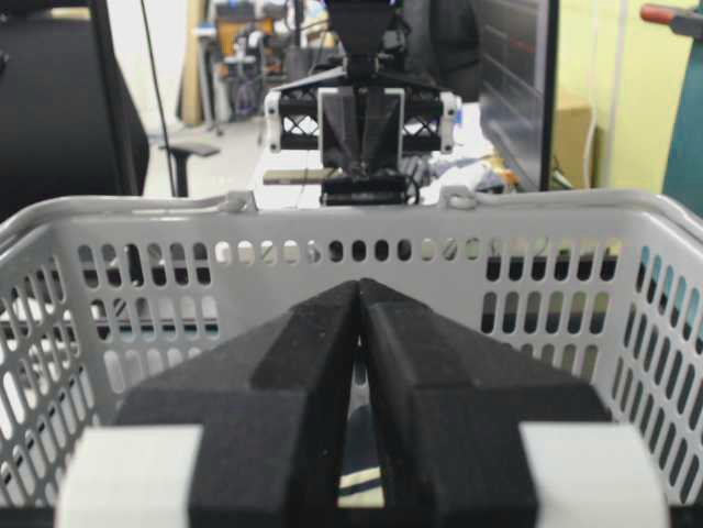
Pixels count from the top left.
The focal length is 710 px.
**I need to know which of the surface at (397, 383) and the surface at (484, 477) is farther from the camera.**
The surface at (397, 383).

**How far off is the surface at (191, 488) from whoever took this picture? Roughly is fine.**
Around 3 inches.

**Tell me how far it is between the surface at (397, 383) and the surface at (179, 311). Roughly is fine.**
Around 16 inches.

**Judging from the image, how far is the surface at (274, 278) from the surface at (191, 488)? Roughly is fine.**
Around 16 inches.

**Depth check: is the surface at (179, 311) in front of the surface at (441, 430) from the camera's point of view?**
No.

